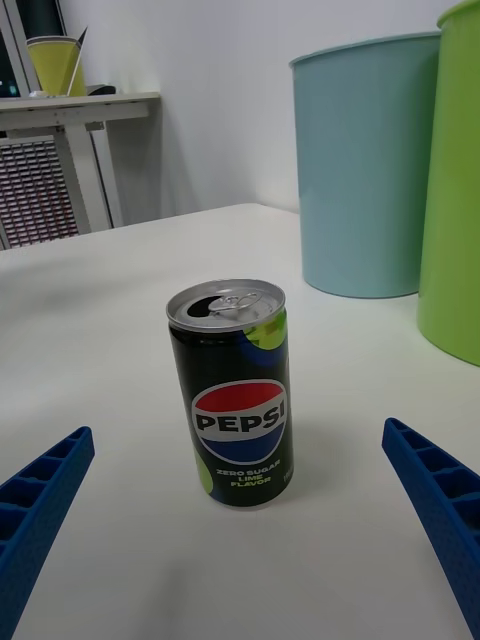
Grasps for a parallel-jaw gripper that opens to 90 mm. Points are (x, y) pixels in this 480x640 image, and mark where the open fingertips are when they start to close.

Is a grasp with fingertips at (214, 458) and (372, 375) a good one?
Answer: No

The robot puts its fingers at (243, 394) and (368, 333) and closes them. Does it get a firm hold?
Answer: No

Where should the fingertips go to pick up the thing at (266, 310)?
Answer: [[152, 369], [311, 350]]

